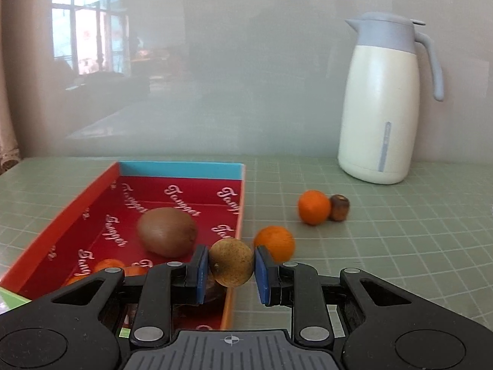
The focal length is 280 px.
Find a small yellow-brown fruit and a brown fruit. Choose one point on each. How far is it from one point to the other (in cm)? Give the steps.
Small yellow-brown fruit: pixel (340, 205), depth ≈ 31.1 cm
Brown fruit: pixel (167, 232), depth ≈ 24.7 cm
Gap in the image plane ≈ 18.4 cm
Depth gap = 31.1 − 24.7 = 6.4 cm
Straight-line distance = √(gap in the image plane² + depth gap²) = √(18.4² + 6.4²) = 19.5 cm
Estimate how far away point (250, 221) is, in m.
0.324
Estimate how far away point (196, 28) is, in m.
0.452
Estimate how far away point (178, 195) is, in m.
0.353
